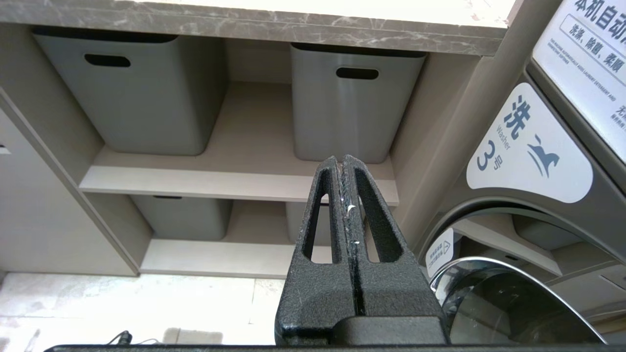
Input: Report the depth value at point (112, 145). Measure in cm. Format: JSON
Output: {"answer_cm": 73.8}
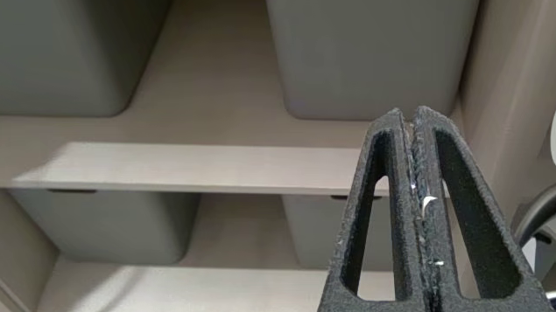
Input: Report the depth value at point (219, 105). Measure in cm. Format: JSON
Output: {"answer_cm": 82.3}
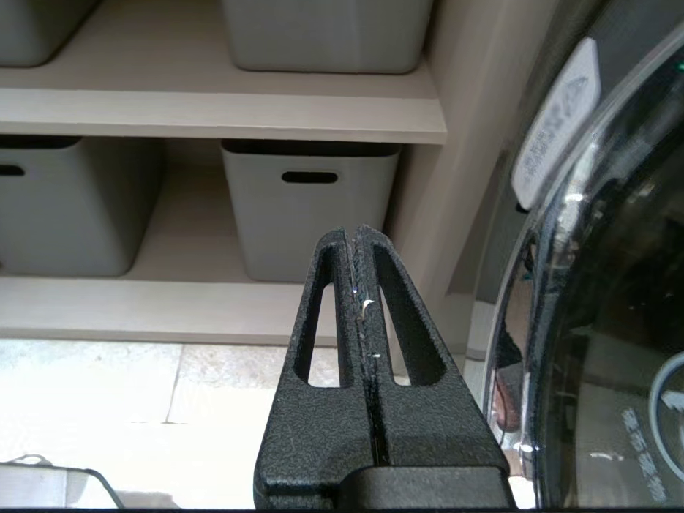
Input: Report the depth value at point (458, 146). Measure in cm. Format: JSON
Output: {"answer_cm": 48.0}
